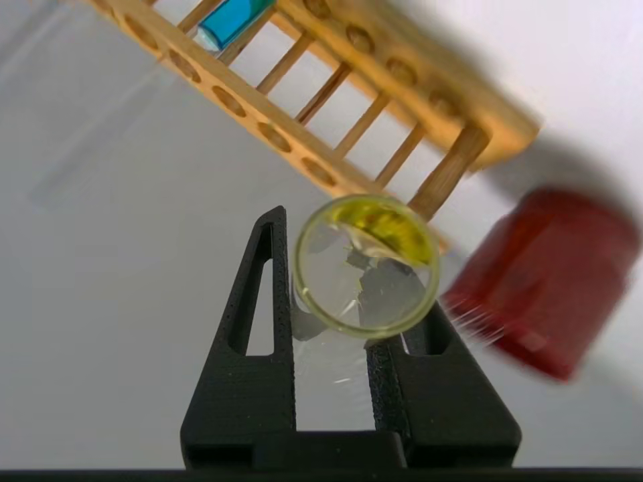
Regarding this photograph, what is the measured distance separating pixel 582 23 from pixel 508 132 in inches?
2.45

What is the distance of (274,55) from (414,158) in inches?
5.46

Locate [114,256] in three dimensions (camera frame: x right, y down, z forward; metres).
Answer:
(-0.200, 0.015, 0.401)

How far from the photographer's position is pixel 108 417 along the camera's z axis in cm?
38.9

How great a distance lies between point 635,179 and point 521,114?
0.062m

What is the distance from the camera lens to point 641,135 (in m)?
0.199

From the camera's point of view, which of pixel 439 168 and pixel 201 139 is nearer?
pixel 439 168

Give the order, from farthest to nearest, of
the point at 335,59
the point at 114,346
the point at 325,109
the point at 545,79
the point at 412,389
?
the point at 114,346 > the point at 325,109 > the point at 335,59 > the point at 545,79 > the point at 412,389

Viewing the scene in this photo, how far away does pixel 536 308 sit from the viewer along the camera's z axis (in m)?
0.229

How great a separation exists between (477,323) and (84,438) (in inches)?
14.18

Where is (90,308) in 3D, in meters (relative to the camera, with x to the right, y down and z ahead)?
(-0.220, 0.064, 0.394)

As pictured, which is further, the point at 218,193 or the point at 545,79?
the point at 218,193

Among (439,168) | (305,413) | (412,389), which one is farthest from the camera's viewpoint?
(305,413)

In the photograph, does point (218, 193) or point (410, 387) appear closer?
point (410, 387)

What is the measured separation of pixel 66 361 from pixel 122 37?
32.4 cm

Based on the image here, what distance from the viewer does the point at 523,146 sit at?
0.231m

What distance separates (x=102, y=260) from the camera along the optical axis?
399mm

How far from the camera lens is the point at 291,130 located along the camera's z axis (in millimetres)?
207

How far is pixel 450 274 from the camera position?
0.451m

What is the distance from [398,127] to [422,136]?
0.172 ft

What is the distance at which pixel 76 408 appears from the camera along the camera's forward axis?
1.264 ft

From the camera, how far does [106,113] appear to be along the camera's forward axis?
0.410m

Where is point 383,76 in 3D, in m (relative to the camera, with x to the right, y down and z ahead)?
(0.035, -0.095, 0.252)
